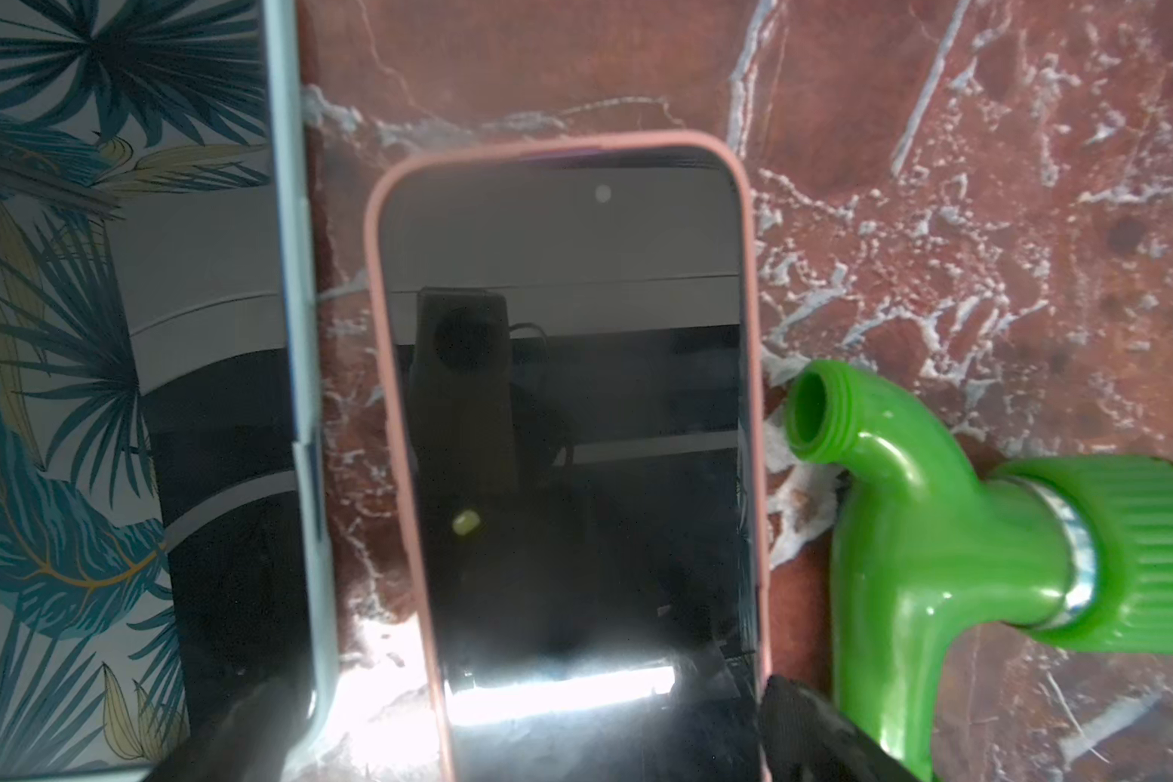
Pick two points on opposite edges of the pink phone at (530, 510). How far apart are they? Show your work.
True size ≈ 7.7 cm
Edge pixels: (401, 521), (765, 492)
Size in pixels = √((765 - 401)² + (521 - 492)²) = 365 px
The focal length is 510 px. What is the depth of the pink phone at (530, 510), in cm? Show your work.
Depth = focal length × true size / size in pixels = 510 × 7.7 / 365 = 10.8 cm
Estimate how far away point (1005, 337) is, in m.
0.123
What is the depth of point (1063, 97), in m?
0.117
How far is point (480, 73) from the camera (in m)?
0.100
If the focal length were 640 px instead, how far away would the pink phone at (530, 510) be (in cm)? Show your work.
Depth = focal length × true size / size in pixels = 640 × 7.7 / 365 = 13.5 cm
